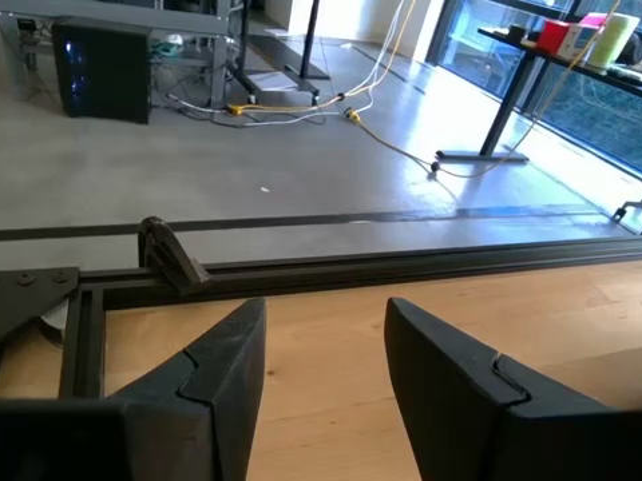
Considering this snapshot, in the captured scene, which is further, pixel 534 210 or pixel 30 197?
pixel 534 210

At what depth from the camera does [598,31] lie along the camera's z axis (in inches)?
85.78

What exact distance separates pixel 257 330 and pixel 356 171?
103.22 inches

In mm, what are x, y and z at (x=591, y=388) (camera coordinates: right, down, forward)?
(197, 108, 327)

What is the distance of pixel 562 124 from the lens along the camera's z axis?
385.7 cm

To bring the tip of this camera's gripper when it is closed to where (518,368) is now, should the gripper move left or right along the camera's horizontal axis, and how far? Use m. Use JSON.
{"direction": "right", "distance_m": 0.030}

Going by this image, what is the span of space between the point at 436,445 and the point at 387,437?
194 millimetres

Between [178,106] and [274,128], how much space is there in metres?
0.682

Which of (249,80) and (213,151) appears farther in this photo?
(249,80)

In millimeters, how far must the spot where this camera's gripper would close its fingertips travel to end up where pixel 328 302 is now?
233

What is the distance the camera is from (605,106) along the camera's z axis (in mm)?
3525

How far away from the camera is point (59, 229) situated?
1.662 m

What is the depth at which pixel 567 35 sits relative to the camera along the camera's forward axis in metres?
2.255

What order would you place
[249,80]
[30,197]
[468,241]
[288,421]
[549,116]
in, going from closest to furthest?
[288,421] → [30,197] → [468,241] → [249,80] → [549,116]

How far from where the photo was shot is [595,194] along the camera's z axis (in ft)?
10.305

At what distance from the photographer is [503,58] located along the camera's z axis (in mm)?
4492

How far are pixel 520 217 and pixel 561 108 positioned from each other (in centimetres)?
182.3

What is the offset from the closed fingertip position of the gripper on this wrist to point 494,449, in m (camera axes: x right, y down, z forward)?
(0.023, 0.010, -0.047)

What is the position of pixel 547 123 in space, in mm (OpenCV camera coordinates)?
(1998, -1038, 3982)

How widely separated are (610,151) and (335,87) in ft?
7.424

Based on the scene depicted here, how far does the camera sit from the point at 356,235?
2.083m

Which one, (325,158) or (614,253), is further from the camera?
(325,158)

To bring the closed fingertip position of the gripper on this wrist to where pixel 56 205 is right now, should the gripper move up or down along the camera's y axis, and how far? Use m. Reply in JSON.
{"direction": "up", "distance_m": 0.174}

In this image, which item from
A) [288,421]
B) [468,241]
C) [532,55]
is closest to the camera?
[288,421]

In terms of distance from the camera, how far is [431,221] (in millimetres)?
2347

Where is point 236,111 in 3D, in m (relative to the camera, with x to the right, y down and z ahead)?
(-0.607, -0.911, 3.026)

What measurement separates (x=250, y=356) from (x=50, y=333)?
23.2cm
